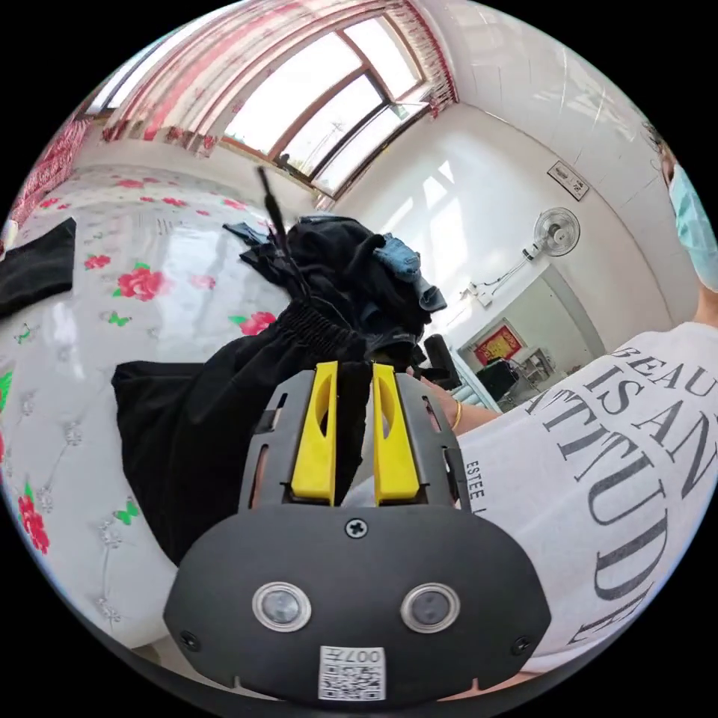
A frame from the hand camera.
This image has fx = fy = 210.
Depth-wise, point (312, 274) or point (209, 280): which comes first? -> Looking at point (312, 274) and point (209, 280), the camera sits closer to point (209, 280).
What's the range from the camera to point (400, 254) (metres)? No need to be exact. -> From where the picture was taken, point (400, 254) is about 0.8 m away.
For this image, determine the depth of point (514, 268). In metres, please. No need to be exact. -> Seen from the camera, point (514, 268) lies at a depth of 1.6 m.
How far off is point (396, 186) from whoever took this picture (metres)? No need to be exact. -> The estimated depth of point (396, 186) from the camera is 2.0 m.
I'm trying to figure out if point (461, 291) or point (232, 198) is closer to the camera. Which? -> Between point (461, 291) and point (232, 198), the one closer to the camera is point (232, 198).
